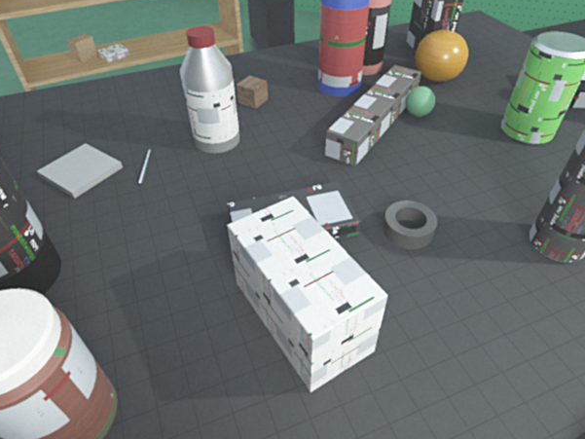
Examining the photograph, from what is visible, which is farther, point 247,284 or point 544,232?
point 544,232

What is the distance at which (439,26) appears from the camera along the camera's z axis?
0.689m

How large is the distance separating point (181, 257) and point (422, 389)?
0.252 metres

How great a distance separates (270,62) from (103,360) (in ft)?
1.798

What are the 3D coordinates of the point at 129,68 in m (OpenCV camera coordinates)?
(-0.798, -0.741, 2.166)

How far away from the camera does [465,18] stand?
0.866 m

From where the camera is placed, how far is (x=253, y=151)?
562 millimetres

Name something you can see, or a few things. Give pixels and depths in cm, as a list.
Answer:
- box (371, 116): 54.9 cm
- cube (252, 91): 61.6 cm

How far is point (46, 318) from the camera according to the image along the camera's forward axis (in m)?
0.249

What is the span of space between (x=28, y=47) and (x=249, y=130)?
235.2 centimetres

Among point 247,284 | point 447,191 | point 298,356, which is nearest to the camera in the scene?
point 298,356

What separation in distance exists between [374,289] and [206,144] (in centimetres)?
32.8

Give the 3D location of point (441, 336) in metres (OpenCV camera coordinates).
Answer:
(0.127, 0.100, 0.372)

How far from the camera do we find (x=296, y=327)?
0.997 ft

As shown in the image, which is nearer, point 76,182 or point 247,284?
point 247,284

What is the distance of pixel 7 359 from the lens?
0.231m

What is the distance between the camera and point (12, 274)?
373 millimetres

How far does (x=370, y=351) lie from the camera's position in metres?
0.358
